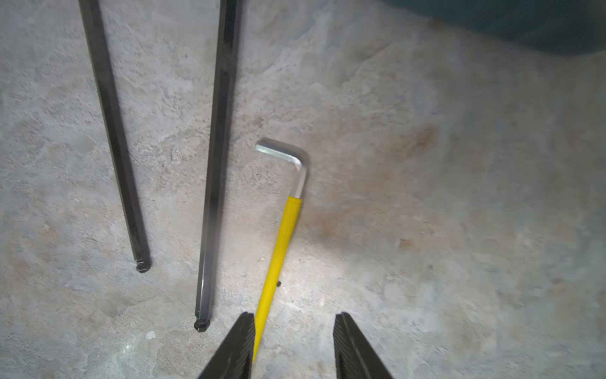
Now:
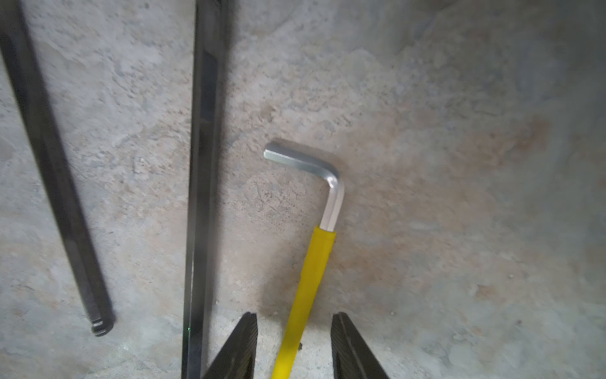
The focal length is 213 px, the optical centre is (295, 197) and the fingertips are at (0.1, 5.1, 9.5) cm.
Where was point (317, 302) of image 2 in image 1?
[291, 251]
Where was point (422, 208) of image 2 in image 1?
[360, 184]
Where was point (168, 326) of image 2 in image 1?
[188, 268]
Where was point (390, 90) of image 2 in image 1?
[335, 107]
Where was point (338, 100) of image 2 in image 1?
[303, 114]
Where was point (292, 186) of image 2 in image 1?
[274, 169]
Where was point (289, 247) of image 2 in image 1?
[272, 211]
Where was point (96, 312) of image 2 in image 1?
[140, 254]
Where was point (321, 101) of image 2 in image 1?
[292, 114]
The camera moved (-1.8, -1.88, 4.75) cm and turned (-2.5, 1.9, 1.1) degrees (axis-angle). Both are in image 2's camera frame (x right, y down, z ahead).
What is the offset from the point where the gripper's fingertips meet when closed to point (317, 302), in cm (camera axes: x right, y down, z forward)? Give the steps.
Match in image 1: (291, 251)
Lens distortion: small
With the camera's turn undone = (291, 251) rotated by (2.5, -1.9, -1.1) degrees = (285, 241)
Shift in y = 241 - 302 = -61 px
Pixels from centre = 241 - 197 = 44 px
Depth = (focal length × move down - pixels from centre × move ahead) / shift = (213 × (-1.88) - 44 × 4.75) / (-61) = (-400.44 - 209) / (-61) = -609.44 / (-61) = 10.0 cm
Right of the camera ≈ 1.0 cm
Down from the camera ≈ 4.6 cm
From the fingertips = (right, down, depth) - fingertips = (1.0, 4.6, 10.0) - (0.1, 5.1, 9.5) = (0.9, -0.5, 0.5) cm
Between the fingers? maybe
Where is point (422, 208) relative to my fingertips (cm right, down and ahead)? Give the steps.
Match in image 1: (360, 184)
Lens distortion: small
With the camera's turn undone = (360, 184) rotated by (2.5, -1.9, -1.1) degrees = (352, 174)
Shift in x = 352 - 422 = -70 px
Pixels from centre = 352 - 295 = 57 px
Depth = (focal length × move right - pixels from centre × move ahead) / shift = (213 × (-1.8) - 57 × 4.75) / (-70) = (-383.4 - 270.75) / (-70) = -654.15 / (-70) = 9.3 cm
Right of the camera = (x - centre x) × depth / focal length = (422 - 295) × 9.3 / 213 = 5.5 cm
Down from the camera = (y - centre y) × depth / focal length = (208 - 197) × 9.3 / 213 = 0.5 cm
From the fingertips = (right, down, depth) - fingertips = (5.5, 0.5, 9.3) - (0.1, 5.1, 9.5) = (5.4, -4.6, -0.2) cm
Between the fingers? no
